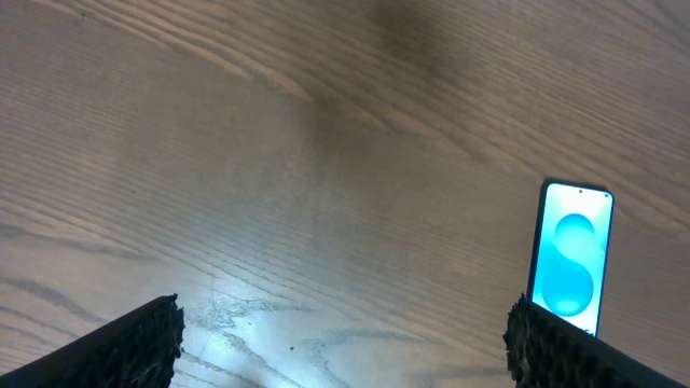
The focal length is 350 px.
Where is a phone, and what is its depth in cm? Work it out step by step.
Position in the image: (576, 205)
Opposite edges: (533, 252), (606, 261)
Span in the image = √((606 − 533)² + (261 − 252)²) = 74 px
Physical span ≈ 7.5 cm
Distance from the camera = focal length × physical span ÷ span in the image = 350 × 7.5 ÷ 74 = 35.5 cm
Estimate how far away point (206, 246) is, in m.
0.313
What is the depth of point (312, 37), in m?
0.328
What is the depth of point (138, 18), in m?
0.311
